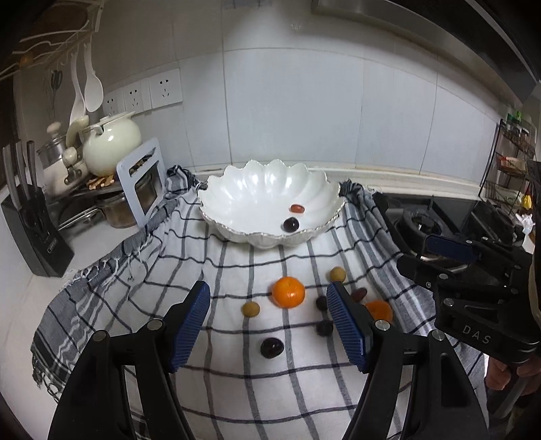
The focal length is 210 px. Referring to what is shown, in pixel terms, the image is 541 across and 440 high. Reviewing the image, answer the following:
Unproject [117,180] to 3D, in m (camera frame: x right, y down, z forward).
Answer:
(-0.315, -0.103, 0.342)

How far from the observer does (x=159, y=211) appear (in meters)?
0.421

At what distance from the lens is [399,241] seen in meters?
0.309

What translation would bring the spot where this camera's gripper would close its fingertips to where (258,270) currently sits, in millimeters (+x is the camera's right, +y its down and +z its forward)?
(-15, 31, 199)

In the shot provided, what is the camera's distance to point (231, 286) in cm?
30.6

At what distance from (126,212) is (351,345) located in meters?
0.492

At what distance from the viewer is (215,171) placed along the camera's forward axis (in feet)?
1.743

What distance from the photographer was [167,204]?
44.8 centimetres

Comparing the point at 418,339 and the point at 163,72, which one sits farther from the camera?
the point at 163,72

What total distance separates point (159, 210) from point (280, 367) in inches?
15.57

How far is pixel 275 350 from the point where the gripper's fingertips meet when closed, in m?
0.136

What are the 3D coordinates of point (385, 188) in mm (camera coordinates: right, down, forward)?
(353, -125, 544)

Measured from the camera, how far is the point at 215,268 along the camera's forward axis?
0.333m

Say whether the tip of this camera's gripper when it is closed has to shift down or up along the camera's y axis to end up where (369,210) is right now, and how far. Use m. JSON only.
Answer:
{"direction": "up", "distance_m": 0.075}

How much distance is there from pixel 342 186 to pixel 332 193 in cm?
8.9

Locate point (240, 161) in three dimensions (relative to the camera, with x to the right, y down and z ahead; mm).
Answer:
(-72, -180, 524)

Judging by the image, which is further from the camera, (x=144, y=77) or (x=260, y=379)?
(x=144, y=77)

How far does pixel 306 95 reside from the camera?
0.412 metres

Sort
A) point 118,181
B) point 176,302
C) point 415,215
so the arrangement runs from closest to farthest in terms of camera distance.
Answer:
point 176,302
point 118,181
point 415,215

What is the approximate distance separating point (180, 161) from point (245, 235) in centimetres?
35.1

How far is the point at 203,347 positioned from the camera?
229 mm

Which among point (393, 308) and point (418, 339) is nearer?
point (418, 339)

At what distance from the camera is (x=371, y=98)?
40.3 centimetres

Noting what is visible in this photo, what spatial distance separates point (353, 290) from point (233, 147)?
42.8cm

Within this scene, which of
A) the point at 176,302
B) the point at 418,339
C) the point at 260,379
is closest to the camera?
the point at 418,339

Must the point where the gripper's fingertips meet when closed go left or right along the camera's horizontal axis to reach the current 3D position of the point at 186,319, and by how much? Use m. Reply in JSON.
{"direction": "left", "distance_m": 0.036}

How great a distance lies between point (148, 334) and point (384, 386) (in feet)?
0.290
